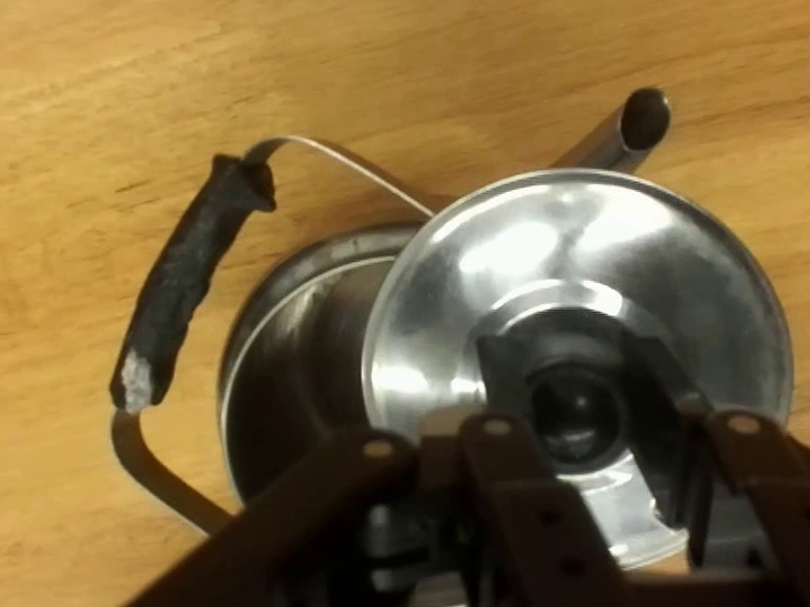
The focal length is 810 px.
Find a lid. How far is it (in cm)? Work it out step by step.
Location: (579, 238)
Edge pixels: (373, 307), (772, 289)
Apparent size = √((772 - 373)² + (307 - 289)²) = 399 px
Actual size ≈ 8.7 cm
Distance = focal length × actual size / apparent size = 810 × 8.7 / 399 = 17.7 cm
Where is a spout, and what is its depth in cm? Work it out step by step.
Location: (614, 149)
Edge pixels: (601, 123), (638, 164)
Apparent size = √((638 - 601)² + (164 - 123)²) = 55 px
Actual size ≈ 1.3 cm
Distance = focal length × actual size / apparent size = 810 × 1.3 / 55 = 19.1 cm
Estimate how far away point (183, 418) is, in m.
0.289
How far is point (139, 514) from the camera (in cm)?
29.9
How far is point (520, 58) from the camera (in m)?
0.252
